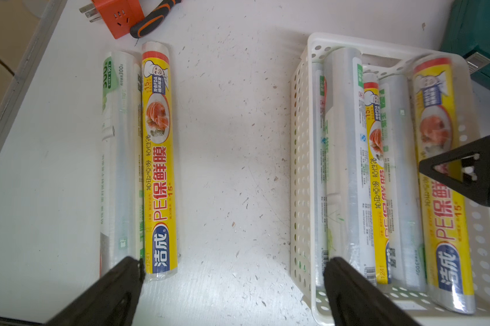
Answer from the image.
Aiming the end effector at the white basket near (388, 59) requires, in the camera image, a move up.
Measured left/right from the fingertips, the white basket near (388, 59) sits 24.8 centimeters to the right.
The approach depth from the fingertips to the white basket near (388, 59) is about 28.1 centimeters.
